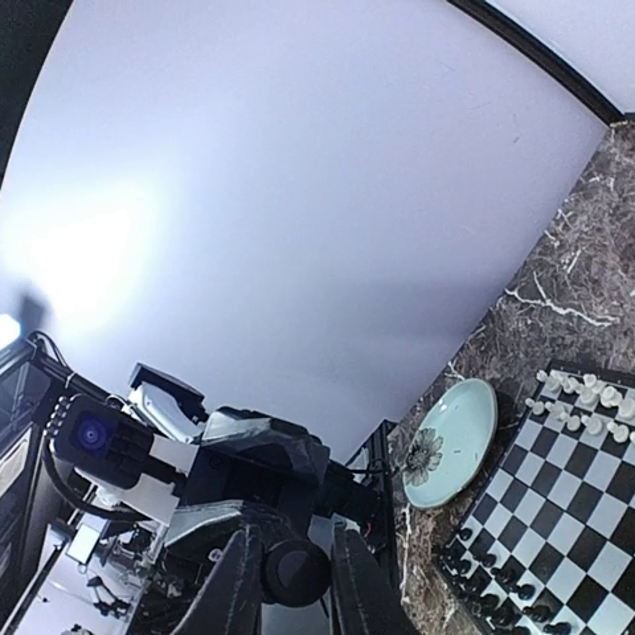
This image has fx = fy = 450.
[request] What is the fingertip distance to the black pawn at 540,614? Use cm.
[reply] 34.8 centimetres
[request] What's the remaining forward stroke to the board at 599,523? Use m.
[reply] 0.130 metres
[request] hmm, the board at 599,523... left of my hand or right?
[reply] Right
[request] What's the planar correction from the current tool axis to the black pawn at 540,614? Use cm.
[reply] 20.8 centimetres to the right, 26.4 centimetres down
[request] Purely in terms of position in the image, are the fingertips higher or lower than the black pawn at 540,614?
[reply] Higher
